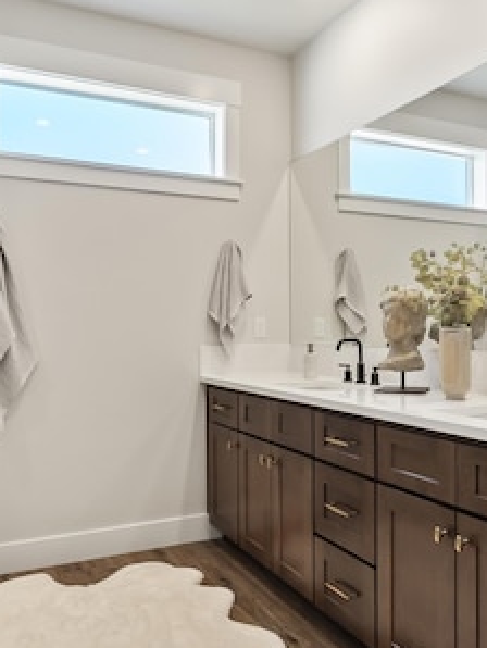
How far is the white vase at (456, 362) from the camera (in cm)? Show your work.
Edge pixels: (455, 326), (455, 400)
Actual span ≈ 27.0 cm
Span in pixels = 400 − 326 = 74 px
Focal length ≈ 630 px
Distance = focal length × actual span ÷ span in pixels = 630 × 27.0 ÷ 74 = 229.9 cm
